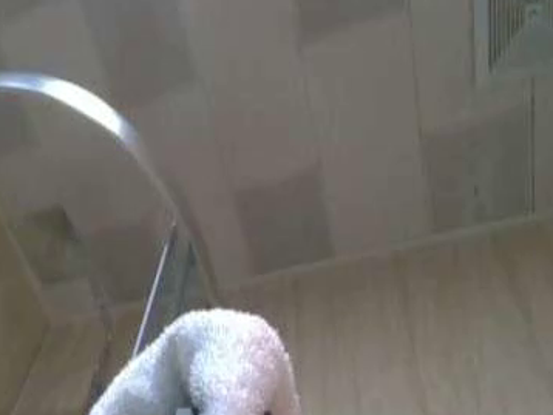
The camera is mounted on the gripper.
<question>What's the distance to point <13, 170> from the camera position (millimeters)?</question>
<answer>1739 mm, roughly.</answer>
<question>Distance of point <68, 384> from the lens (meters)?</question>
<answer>It's 1.711 m away.</answer>
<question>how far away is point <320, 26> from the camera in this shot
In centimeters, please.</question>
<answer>Point <320, 26> sits about 154.1 cm away.</answer>
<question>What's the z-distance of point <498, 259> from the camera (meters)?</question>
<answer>Around 1.695 m.</answer>
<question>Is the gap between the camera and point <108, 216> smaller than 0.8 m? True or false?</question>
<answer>False</answer>
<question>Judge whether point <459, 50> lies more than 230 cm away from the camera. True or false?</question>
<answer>False</answer>
